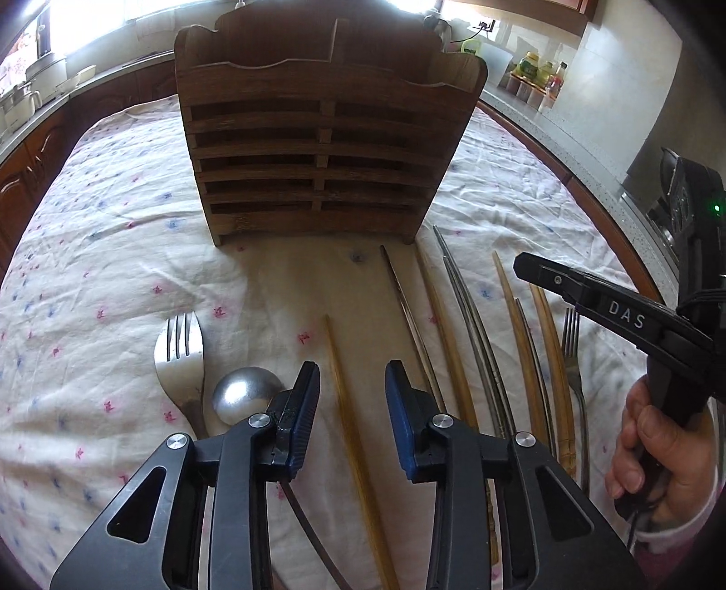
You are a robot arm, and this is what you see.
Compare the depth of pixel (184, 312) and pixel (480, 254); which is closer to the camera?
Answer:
pixel (184, 312)
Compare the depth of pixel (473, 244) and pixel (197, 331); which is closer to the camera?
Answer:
pixel (197, 331)
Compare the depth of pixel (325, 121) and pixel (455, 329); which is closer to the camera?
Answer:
pixel (325, 121)
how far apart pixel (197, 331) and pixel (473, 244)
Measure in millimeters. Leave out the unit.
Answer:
207
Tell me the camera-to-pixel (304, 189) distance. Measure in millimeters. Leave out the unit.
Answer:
148
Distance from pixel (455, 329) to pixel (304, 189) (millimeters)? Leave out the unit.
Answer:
121
